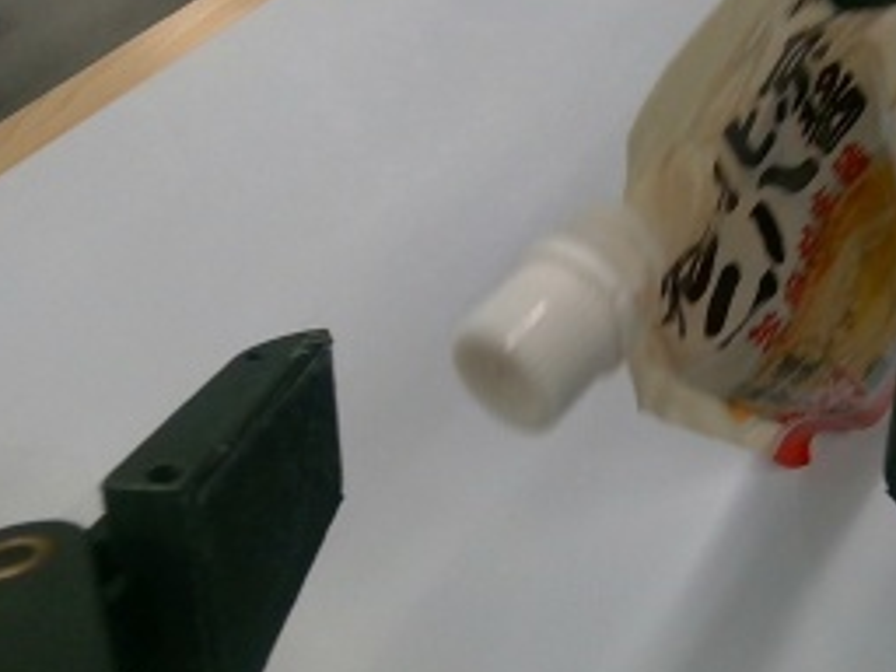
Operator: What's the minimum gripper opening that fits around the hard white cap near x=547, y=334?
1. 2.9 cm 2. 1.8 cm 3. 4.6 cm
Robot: 2. 1.8 cm
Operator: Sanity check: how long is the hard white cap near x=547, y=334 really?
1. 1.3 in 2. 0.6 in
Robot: 1. 1.3 in
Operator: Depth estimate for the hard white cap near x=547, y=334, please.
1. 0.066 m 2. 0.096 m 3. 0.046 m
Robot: 2. 0.096 m
